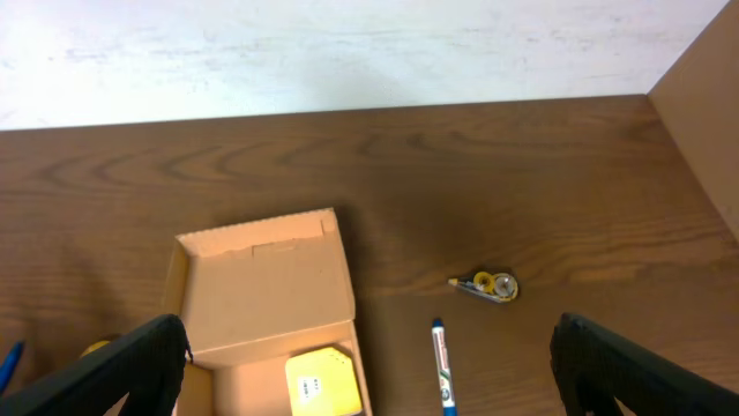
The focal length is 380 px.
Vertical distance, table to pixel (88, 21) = 19.3 cm.
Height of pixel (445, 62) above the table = 9.6 cm.
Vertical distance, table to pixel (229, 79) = 8.2 cm.
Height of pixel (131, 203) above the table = 0.0 cm.
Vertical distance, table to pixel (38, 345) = 0.0 cm.
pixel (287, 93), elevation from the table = 4.5 cm.
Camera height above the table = 51.6 cm.
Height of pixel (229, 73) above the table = 9.5 cm.
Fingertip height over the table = 41.6 cm.
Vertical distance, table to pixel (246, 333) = 9.6 cm.
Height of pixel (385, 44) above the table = 13.3 cm.
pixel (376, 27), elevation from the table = 16.3 cm.
